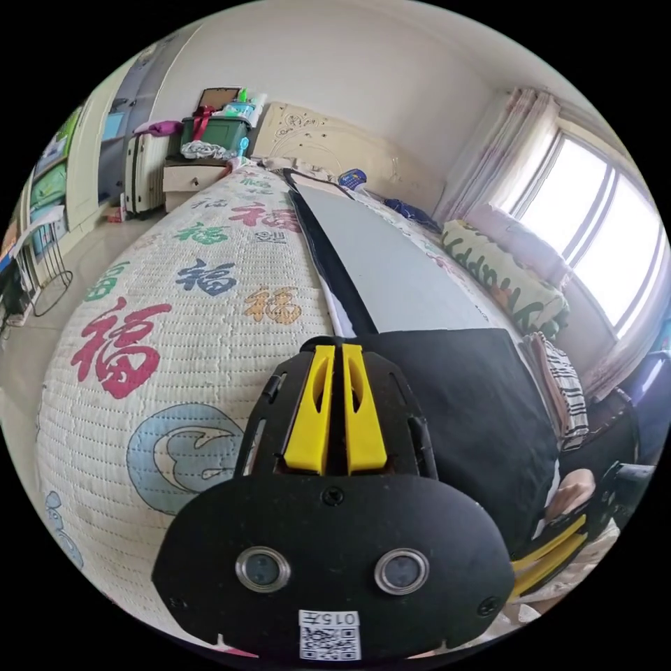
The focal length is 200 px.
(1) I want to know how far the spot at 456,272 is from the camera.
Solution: about 1153 millimetres
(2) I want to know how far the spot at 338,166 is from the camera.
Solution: about 2095 millimetres
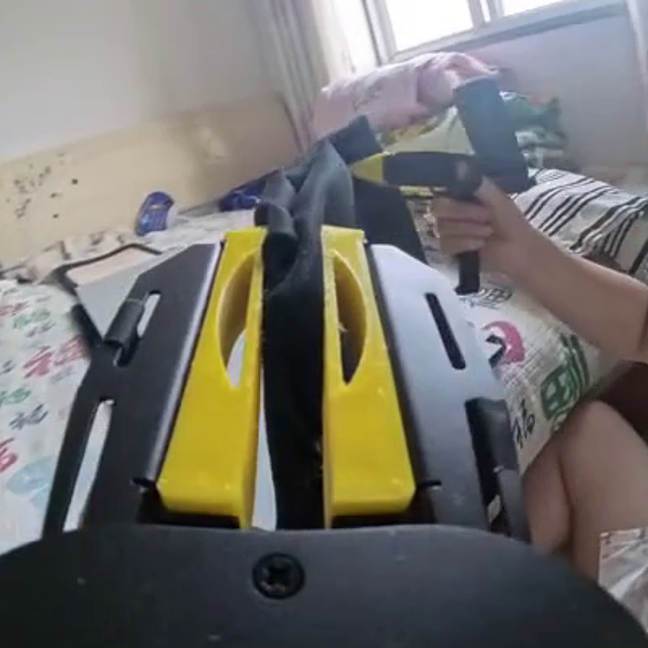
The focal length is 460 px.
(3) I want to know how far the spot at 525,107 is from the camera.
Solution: about 2011 millimetres
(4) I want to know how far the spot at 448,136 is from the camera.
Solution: about 1761 millimetres
